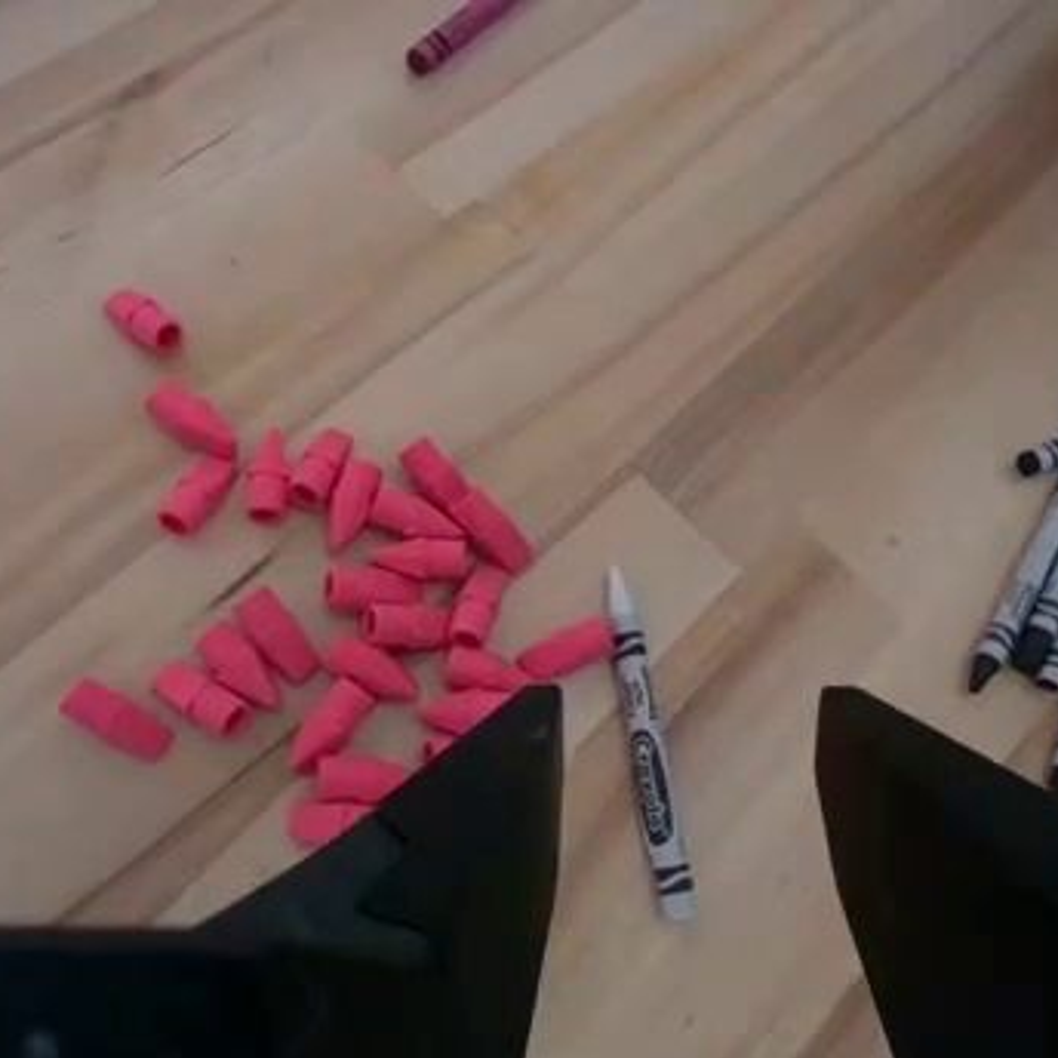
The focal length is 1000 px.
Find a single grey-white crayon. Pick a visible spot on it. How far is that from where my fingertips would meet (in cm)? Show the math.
Where the fingertips would meet: pixel (698, 737), depth ≈ 11.0 cm
Single grey-white crayon: pixel (647, 739), depth ≈ 25.9 cm
Ahead = object depth − fingertip depth = 25.9 − 11.0 = 14.9 cm
Right of the fingertips ≈ 0.1 cm
Down from the fingertips ≈ 2.7 cm
Distance = √(ahead² + right² + down²) = √(14.9² + 0.1² + 2.7²) = 15.1 cm
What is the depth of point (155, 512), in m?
0.255
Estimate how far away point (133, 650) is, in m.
0.243
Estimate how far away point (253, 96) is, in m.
0.303
